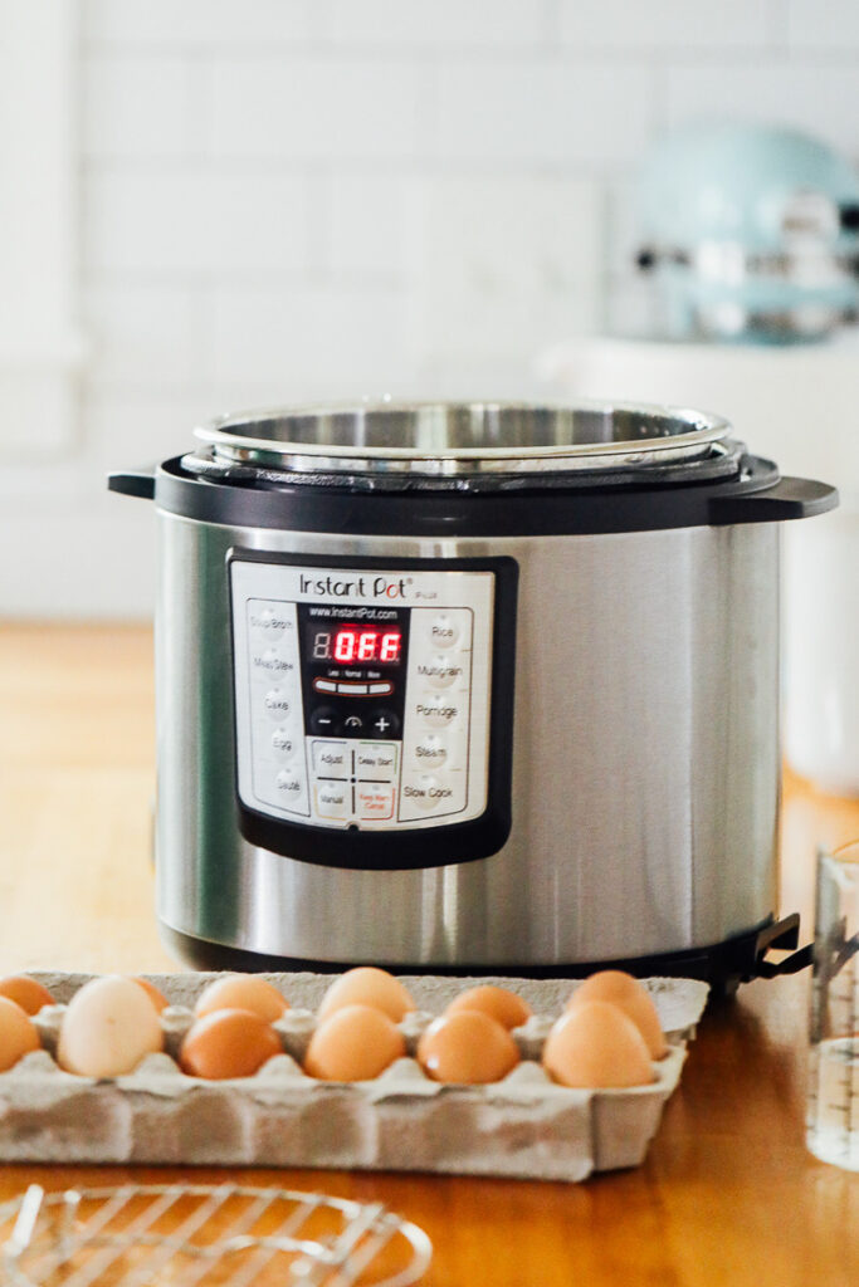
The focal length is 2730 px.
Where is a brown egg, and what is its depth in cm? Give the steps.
Location: (596, 1050)
Edges: (547, 1037), (649, 1061)
Apparent span = √((649 - 547)² + (1061 - 1037)²) = 105 px
Real span ≈ 4.0 cm
Distance = focal length · real span / apparent span = 2730 · 4.0 / 105 = 104.0 cm
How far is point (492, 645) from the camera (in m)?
1.157
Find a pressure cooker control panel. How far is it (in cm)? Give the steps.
Location: (366, 703)
Edges: (359, 865), (374, 561)
Apparent span = √((374 - 359)² + (865 - 561)²) = 304 px
Real span ≈ 13.0 cm
Distance = focal length · real span / apparent span = 2730 · 13.0 / 304 = 116.7 cm
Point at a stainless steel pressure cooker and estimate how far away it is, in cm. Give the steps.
Location: (472, 691)
Edges: (157, 686), (775, 696)
Apparent span = √((775 - 157)² + (696 - 686)²) = 618 px
Real span ≈ 26.6 cm
Distance = focal length · real span / apparent span = 2730 · 26.6 / 618 = 117.5 cm
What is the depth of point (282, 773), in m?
1.181
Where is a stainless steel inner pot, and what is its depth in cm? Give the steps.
Location: (467, 438)
Edges: (200, 438), (730, 434)
Apparent span = √((730 - 200)² + (438 - 434)²) = 530 px
Real span ≈ 26.6 cm
Distance = focal length · real span / apparent span = 2730 · 26.6 / 530 = 137.0 cm
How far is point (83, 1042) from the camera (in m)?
1.054
